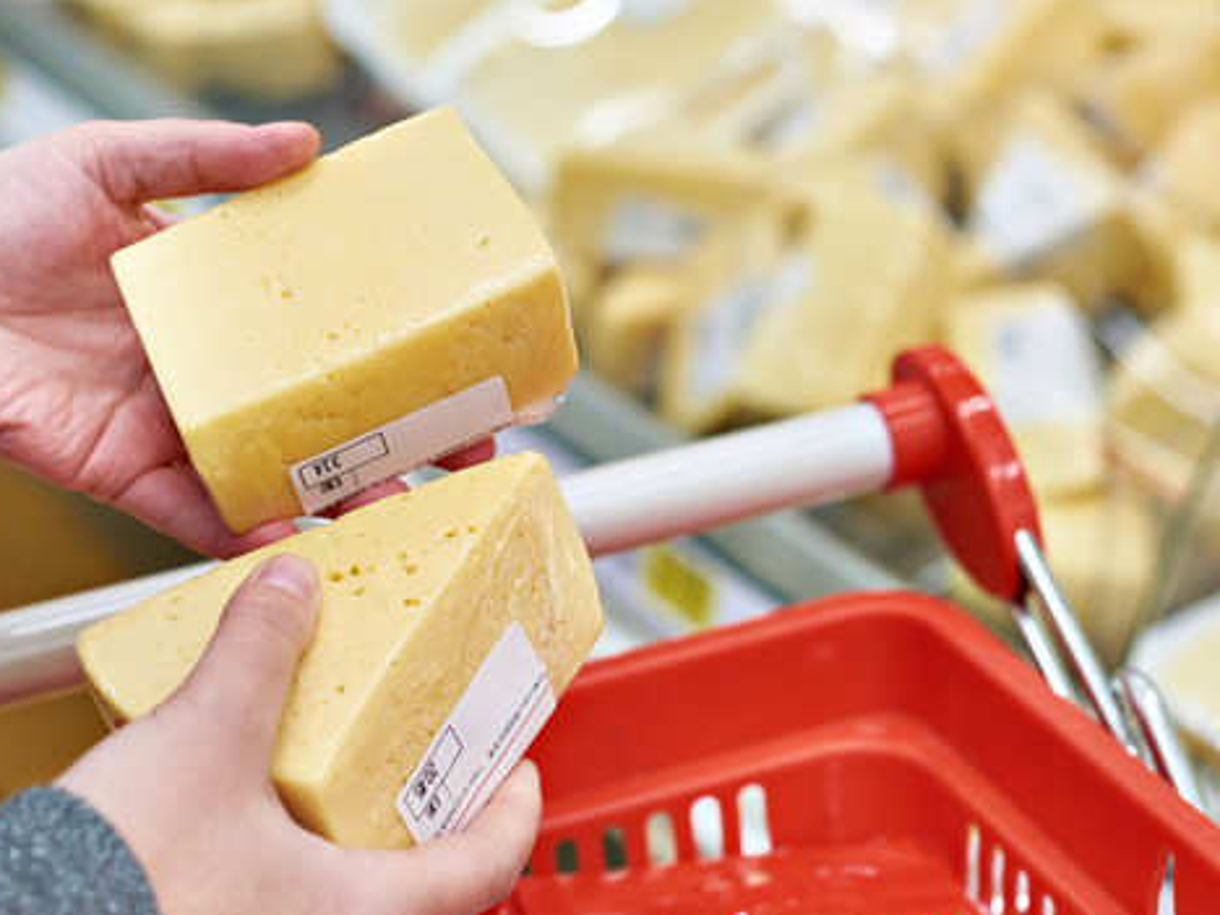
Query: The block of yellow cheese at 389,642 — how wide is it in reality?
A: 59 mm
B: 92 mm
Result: B
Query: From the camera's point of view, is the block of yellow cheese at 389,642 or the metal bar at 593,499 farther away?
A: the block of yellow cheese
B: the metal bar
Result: B
